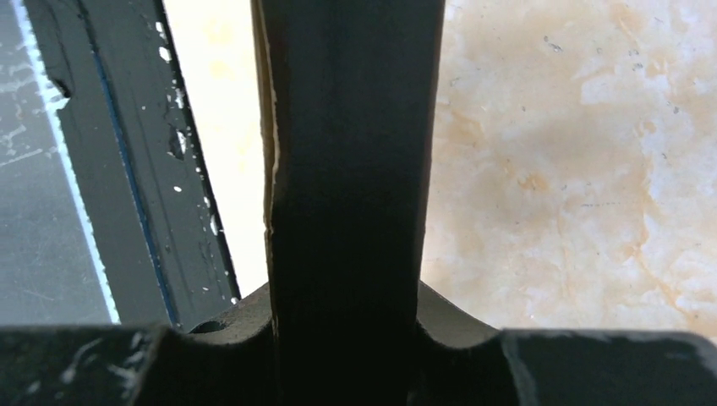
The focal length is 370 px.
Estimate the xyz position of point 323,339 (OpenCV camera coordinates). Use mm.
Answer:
(-7, 25, 68)

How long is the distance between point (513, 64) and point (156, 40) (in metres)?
0.238

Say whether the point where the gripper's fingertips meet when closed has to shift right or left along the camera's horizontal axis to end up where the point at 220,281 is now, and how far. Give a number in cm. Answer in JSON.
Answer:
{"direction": "left", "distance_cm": 10.0}

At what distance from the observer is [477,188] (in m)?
0.211

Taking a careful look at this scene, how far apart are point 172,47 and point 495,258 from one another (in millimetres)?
258

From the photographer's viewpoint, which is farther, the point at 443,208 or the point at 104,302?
the point at 104,302

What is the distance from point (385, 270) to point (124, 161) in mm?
284

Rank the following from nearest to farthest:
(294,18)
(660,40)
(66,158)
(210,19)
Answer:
1. (294,18)
2. (660,40)
3. (210,19)
4. (66,158)

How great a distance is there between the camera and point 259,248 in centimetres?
26.0

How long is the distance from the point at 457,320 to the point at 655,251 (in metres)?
0.174

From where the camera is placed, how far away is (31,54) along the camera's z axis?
0.932ft

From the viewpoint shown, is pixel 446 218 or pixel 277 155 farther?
pixel 446 218

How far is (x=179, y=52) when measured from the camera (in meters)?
0.253

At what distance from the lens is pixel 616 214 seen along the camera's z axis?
0.630 feet

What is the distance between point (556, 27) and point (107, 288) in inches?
14.54

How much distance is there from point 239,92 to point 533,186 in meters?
0.193

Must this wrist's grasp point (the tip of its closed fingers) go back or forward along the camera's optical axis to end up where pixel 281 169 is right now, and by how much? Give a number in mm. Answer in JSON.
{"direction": "back", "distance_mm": 88}

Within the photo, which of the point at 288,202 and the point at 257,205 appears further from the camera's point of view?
the point at 257,205

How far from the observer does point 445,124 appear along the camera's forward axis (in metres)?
0.210

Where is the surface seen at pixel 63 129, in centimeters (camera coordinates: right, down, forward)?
(-23.4, -6.0, 28.7)

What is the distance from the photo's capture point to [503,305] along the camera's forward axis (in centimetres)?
21.7

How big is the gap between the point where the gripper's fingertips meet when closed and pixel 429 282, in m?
0.097

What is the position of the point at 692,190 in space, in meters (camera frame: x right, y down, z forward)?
(0.167, -0.007, 0.181)

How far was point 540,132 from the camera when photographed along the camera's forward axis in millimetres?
196

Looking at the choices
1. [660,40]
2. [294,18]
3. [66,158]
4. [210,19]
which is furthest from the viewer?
[66,158]

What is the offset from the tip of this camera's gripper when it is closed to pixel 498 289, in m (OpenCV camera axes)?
(0.087, 0.030, 0.067)

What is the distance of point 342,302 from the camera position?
6.5cm
